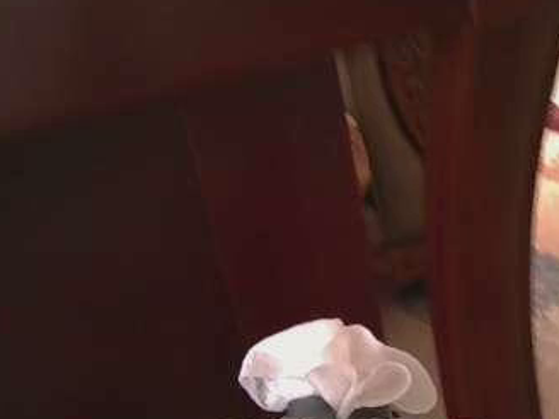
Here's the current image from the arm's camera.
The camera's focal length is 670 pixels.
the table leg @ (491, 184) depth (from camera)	428 mm
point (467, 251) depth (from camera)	453 mm
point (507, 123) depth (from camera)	401 mm
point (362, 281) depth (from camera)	871 mm
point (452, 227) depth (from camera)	441 mm
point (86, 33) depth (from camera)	280 mm
